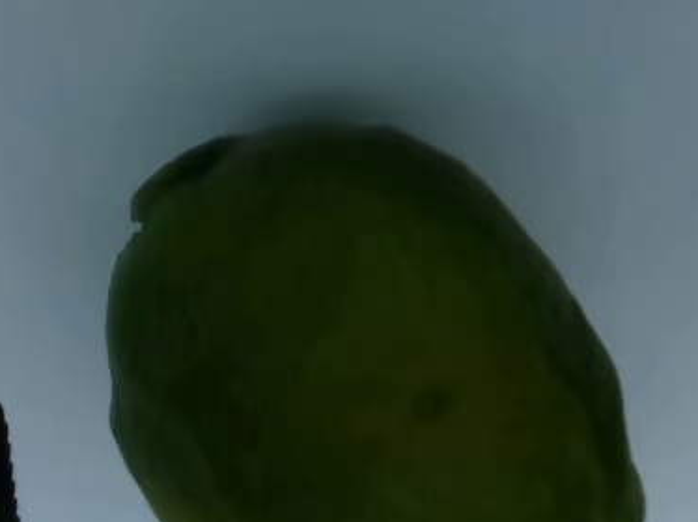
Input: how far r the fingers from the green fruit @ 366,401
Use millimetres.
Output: approx. 9 millimetres
